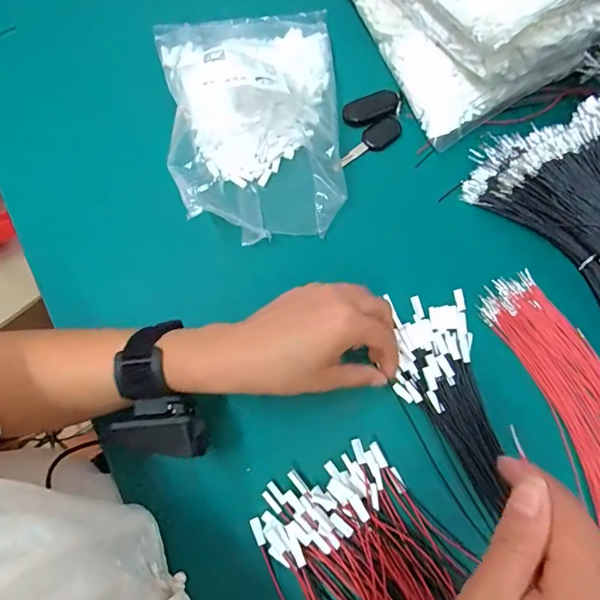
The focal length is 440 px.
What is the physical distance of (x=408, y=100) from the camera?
44.4cm

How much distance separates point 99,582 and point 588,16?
52.8 centimetres

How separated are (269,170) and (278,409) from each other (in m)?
0.230

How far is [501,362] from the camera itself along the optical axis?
36.9 cm

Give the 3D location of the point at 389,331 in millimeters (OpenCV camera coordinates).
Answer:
(68, 24, 331)

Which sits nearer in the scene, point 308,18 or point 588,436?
point 588,436

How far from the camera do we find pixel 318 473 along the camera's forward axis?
0.353m

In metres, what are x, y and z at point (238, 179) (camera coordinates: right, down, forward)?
(-0.061, -0.119, 0.434)

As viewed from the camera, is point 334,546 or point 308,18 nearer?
point 334,546

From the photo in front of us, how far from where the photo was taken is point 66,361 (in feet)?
1.013

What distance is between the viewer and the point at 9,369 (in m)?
0.301

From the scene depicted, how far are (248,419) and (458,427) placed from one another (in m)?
0.171

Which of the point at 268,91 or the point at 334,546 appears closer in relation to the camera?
the point at 334,546

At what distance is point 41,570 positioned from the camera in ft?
0.656

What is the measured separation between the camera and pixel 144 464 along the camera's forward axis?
346 millimetres

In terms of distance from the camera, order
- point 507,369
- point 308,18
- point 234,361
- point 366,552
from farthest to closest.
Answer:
point 308,18 > point 507,369 > point 366,552 > point 234,361

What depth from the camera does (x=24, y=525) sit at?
21.3 centimetres

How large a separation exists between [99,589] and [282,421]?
0.589 feet

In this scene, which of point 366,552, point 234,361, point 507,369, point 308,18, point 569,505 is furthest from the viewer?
point 308,18

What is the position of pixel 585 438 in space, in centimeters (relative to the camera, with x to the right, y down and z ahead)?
(22.8, 11.0, 35.0)

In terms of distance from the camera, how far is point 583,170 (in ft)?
1.151

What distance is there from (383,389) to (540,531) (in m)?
0.188

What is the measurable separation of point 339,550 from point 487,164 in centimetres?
35.2
